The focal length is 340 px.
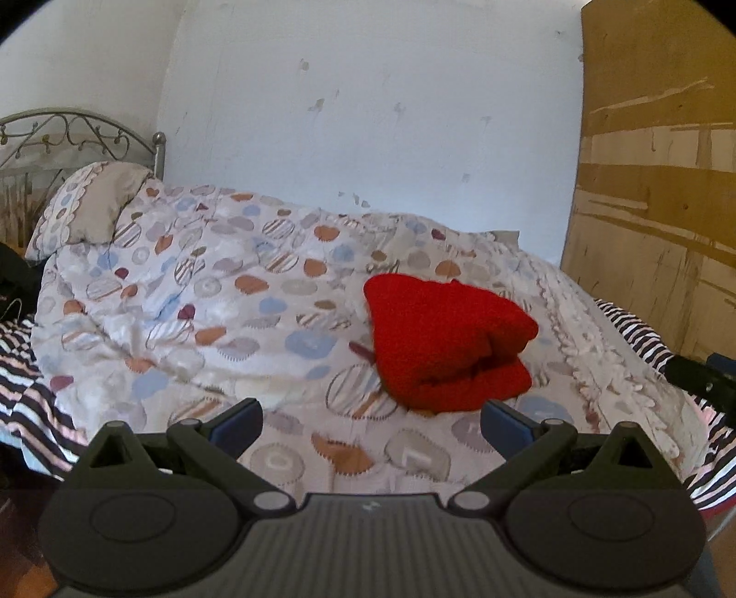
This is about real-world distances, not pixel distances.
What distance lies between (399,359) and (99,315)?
565 millimetres

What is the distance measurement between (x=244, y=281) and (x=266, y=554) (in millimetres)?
602

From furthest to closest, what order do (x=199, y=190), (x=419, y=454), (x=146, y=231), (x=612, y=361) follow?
(x=199, y=190)
(x=146, y=231)
(x=612, y=361)
(x=419, y=454)

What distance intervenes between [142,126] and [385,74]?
1.314 metres

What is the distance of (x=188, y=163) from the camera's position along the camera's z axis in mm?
1551

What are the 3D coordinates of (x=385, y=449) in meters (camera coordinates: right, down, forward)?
(0.012, 0.125, 0.312)

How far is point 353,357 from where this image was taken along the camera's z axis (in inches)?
17.03

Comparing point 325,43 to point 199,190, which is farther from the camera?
point 325,43

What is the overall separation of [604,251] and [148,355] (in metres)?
1.617

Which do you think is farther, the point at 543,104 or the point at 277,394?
the point at 543,104

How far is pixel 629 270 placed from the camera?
105.3 centimetres

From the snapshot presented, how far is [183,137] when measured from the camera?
1.494 metres

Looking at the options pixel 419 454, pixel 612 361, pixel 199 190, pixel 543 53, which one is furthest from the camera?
pixel 543 53

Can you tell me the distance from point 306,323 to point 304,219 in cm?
40.3

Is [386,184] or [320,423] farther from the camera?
[386,184]

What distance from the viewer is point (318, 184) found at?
1591 mm

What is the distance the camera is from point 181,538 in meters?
0.042

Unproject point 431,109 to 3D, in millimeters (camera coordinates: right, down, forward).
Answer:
(286, -1022, 1423)

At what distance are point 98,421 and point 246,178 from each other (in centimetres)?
159.4

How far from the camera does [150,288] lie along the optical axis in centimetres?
57.9

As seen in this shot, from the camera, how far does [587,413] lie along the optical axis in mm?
352

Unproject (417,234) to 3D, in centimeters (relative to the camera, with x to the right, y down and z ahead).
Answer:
(11.3, -21.6, 85.0)

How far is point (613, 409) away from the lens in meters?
0.351
